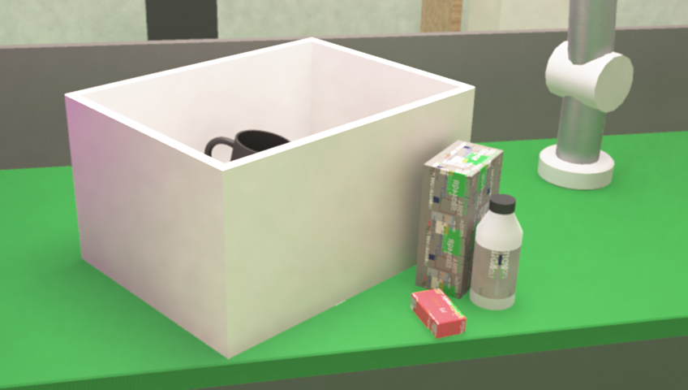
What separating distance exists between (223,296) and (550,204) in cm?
60.2

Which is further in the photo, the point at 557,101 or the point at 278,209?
the point at 557,101

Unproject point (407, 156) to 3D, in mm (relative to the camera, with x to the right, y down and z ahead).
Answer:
(76, -46, 1091)

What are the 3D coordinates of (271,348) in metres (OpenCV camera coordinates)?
(-0.079, 0.168, 0.998)

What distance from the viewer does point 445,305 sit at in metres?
1.05

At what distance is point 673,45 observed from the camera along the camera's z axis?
5.704ft

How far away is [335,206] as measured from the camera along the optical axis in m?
1.02

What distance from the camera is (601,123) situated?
1.39 metres

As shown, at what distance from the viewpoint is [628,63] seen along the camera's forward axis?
135.2 cm

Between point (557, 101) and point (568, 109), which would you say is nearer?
point (568, 109)

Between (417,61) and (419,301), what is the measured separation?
687 millimetres

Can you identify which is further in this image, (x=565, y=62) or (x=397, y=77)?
(x=565, y=62)

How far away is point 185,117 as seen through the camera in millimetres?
1202

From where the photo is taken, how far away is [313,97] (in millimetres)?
1353

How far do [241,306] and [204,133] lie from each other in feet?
1.13

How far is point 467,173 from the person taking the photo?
104.0cm

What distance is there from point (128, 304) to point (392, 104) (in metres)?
0.44
